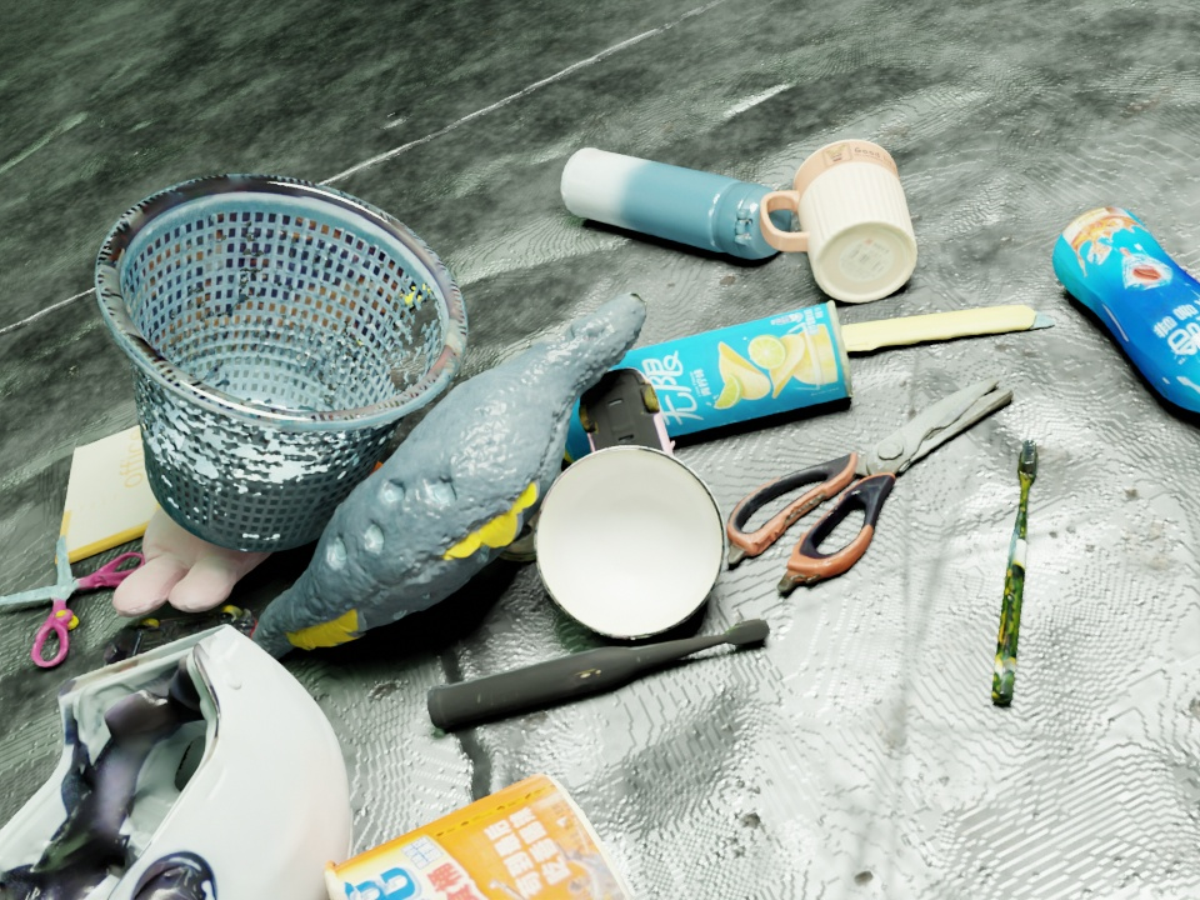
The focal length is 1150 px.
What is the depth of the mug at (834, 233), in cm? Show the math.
Edge pixels: (844, 139), (844, 302)
True size across the line of sight ≈ 12.6 cm
Size in pixels = 302 - 139 = 163 px
Depth = focal length × true size / size in pixels = 1150 × 12.6 / 163 = 88.9 cm
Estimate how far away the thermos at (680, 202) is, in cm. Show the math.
Edge pixels: (561, 178), (759, 223)
True size across the line of sight ≈ 17.7 cm
Size in pixels = √((759 - 561)² + (223 - 178)²) = 203 px
Depth = focal length × true size / size in pixels = 1150 × 17.7 / 203 = 100.3 cm
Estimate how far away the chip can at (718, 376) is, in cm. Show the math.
Edge pixels: (612, 369), (836, 314)
True size across the line of sight ≈ 16.4 cm
Size in pixels = √((836 - 612)² + (369 - 314)²) = 231 px
Depth = focal length × true size / size in pixels = 1150 × 16.4 / 231 = 81.6 cm
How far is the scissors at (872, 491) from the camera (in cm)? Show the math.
Edge pixels: (728, 537), (1012, 399)
True size across the line of sight ≈ 20.4 cm
Size in pixels = √((1012 - 728)² + (537 - 399)²) = 316 px
Depth = focal length × true size / size in pixels = 1150 × 20.4 / 316 = 74.2 cm
